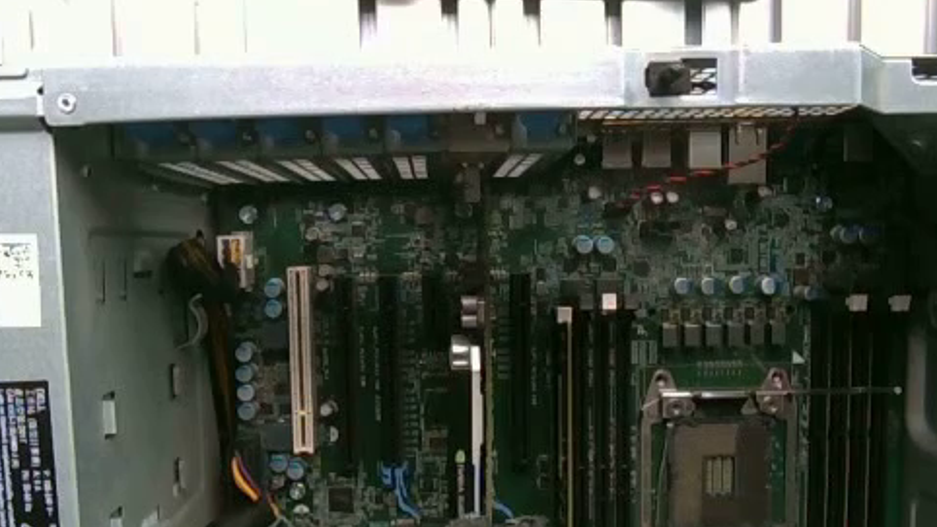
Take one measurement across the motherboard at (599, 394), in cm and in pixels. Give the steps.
Real span: about 31.7 cm
Edge pixels: (235, 397), (900, 392)
Span in pixels = sqrt((900 - 235)^2 + (397 - 392)^2) = 665 px
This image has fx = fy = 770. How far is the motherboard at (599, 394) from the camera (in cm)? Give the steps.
Distance from the camera = focal length * real span / span in pixels = 770 * 31.7 / 665 = 36.7 cm
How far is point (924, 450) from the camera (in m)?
0.358
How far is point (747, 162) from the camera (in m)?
0.303
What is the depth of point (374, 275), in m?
0.359
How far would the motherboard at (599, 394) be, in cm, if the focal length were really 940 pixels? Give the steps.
Distance from the camera = focal length * real span / span in pixels = 940 * 31.7 / 665 = 44.8 cm
